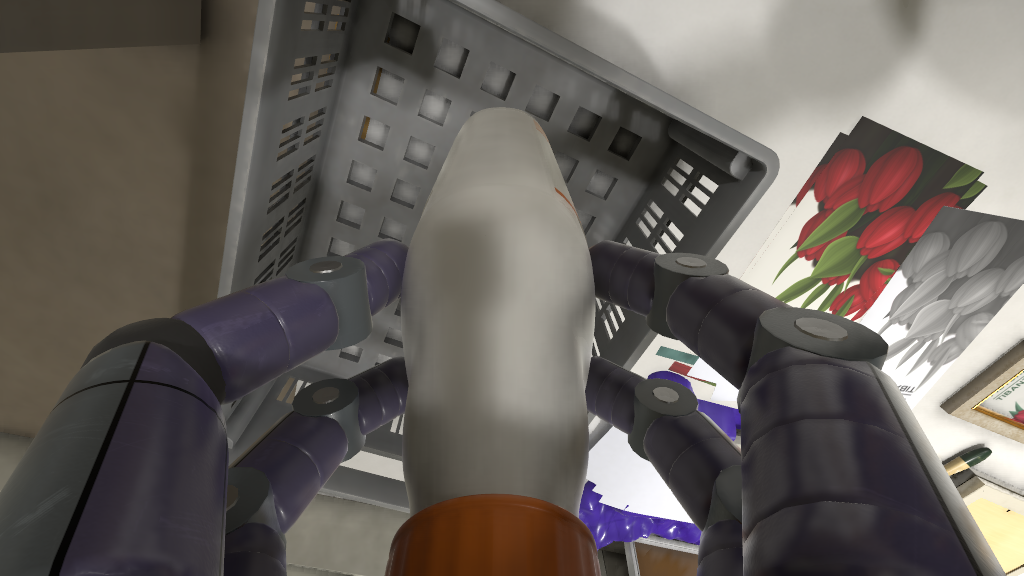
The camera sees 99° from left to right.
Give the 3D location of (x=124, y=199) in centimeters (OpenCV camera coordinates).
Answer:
(-42.0, -9.6, 47.4)

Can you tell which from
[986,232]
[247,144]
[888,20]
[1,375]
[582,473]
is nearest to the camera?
[582,473]

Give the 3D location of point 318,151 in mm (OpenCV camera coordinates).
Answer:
(-187, -132, 423)

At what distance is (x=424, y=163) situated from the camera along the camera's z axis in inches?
18.15

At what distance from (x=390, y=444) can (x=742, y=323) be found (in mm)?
521

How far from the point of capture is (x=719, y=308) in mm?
99

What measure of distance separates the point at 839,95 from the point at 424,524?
0.550 meters

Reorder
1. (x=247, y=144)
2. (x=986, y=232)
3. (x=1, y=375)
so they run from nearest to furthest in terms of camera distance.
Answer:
(x=247, y=144)
(x=986, y=232)
(x=1, y=375)

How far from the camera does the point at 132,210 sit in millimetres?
480

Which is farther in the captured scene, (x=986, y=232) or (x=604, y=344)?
(x=986, y=232)

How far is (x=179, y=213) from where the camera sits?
48.3 cm

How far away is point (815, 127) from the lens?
0.452m

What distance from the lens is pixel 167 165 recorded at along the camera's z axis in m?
0.457

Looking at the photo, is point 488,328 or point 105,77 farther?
point 105,77

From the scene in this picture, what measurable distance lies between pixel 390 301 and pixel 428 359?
0.123 ft

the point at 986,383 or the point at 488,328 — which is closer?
the point at 488,328

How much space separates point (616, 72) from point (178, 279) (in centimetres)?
54.4

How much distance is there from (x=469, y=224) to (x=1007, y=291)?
0.788m

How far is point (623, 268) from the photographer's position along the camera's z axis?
12.8 centimetres

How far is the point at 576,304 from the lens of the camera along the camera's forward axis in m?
0.111

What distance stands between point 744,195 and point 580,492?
290 mm

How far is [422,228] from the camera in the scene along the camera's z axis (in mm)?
121

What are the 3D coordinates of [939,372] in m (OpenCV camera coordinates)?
(0.615, 0.122, 0.629)
